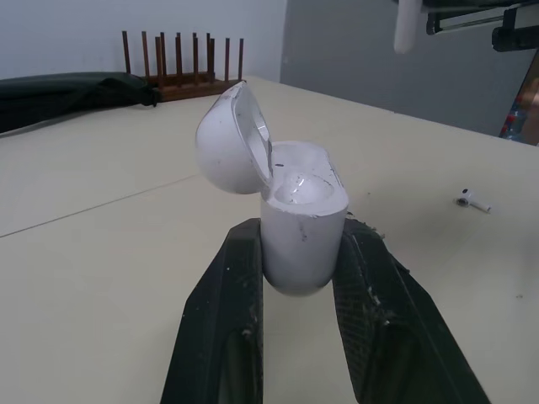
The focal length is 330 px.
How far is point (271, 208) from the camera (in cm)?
7.5
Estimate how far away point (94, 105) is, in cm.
49.4
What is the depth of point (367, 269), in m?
0.068
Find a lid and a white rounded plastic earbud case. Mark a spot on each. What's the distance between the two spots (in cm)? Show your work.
Lid: pixel (232, 142), depth ~ 6.9 cm
White rounded plastic earbud case: pixel (296, 180), depth ~ 7.9 cm
Difference across the image ~ 1.6 cm
Depth difference = 7.9 - 6.9 = 1.0 cm
Total distance = sqrt(difference across the image**2 + depth difference**2) = sqrt(1.6**2 + 1.0**2) = 1.9 cm
